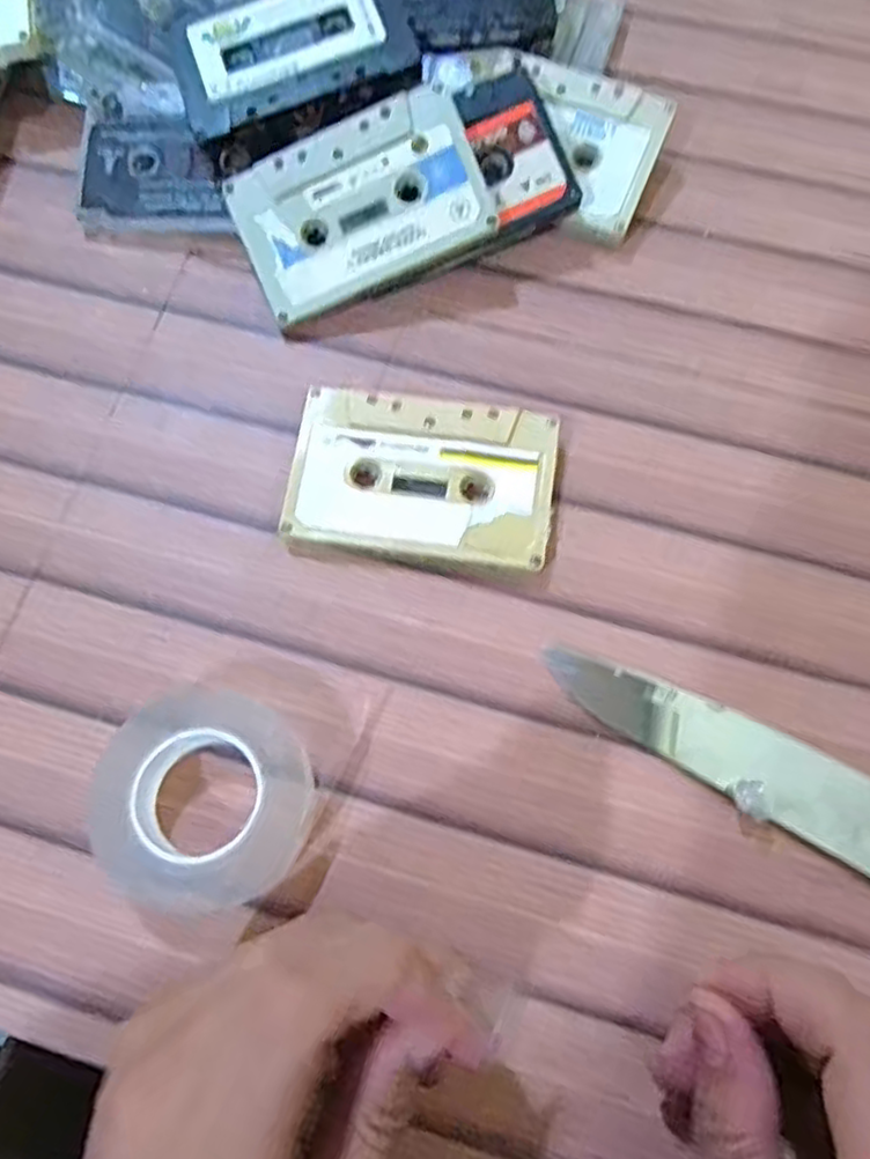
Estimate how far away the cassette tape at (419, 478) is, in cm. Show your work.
Endpoints: (290, 468), (554, 500)
Physical span: about 10.3 cm
Span in pixels = sqrt((554 - 290)^2 + (500 - 468)^2) = 266 px
Focal length: about 780 px
Distance from the camera = focal length * physical span / span in pixels = 780 * 10.3 / 266 = 30.2 cm
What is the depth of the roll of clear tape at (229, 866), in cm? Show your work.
Endpoints: (88, 799), (316, 799)
Physical span: about 7.5 cm
Span in pixels = 316 - 88 = 228 px
Distance from the camera = focal length * physical span / span in pixels = 780 * 7.5 / 228 = 25.7 cm
